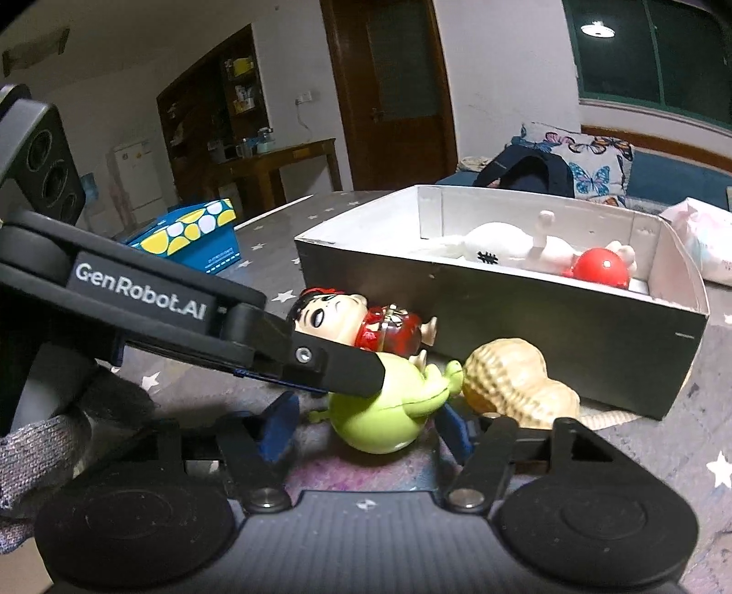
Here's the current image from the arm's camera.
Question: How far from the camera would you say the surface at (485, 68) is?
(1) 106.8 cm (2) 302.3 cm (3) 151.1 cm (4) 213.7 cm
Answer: (3)

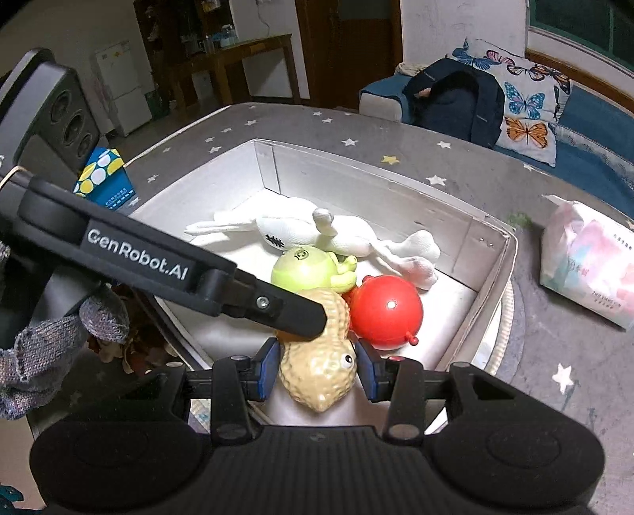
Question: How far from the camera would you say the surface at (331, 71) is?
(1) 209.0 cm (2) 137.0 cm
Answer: (1)

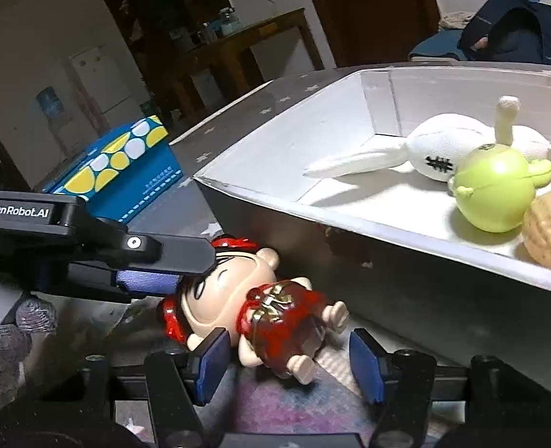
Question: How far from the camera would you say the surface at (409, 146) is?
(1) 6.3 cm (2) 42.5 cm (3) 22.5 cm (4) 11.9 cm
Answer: (3)

